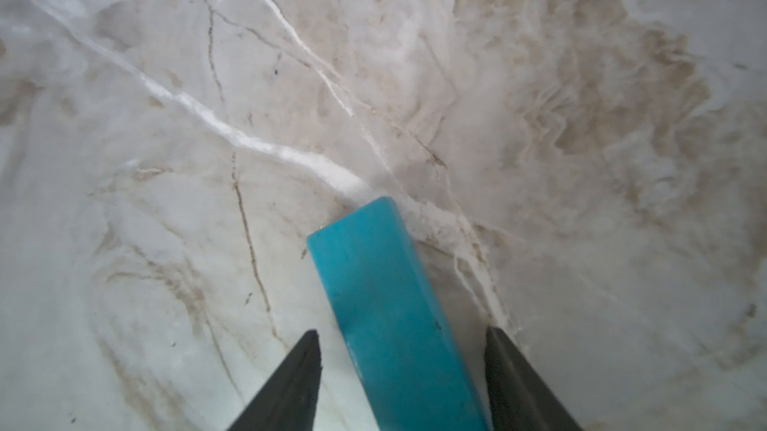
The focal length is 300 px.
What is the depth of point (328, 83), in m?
0.113
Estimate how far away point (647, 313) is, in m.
0.091
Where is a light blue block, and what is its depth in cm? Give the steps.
Position in the image: (399, 340)
Edge pixels: (350, 355), (444, 317)
Size in the image = sqrt((444 - 350)**2 + (355 - 317)**2) = 101 px
Real size ~ 2.9 cm
Depth = focal length * real size / size in the image = 300 * 2.9 / 101 = 8.6 cm
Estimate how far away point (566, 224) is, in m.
0.097
